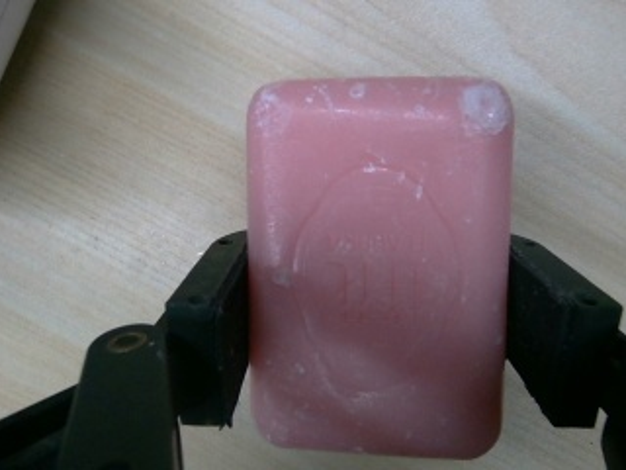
what is distance between pixel 216,67 and the pink rectangular soap bar seen at 382,265 -> 7.8cm.
For this image, determine the depth of the pink rectangular soap bar seen at 382,265. -> 7.8cm.
Measured from the camera, is pixel 216,67 farther than pixel 241,312? Answer yes or no. -> Yes.
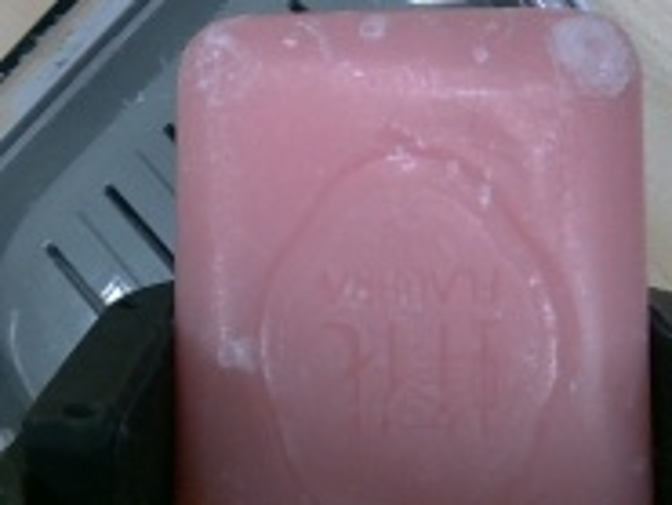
what is distance between the grey soap dish seen at 1,241 and pixel 394,361 -> 10.2cm.
For this image, determine the depth of the grey soap dish seen at 1,241. -> 15.2cm.
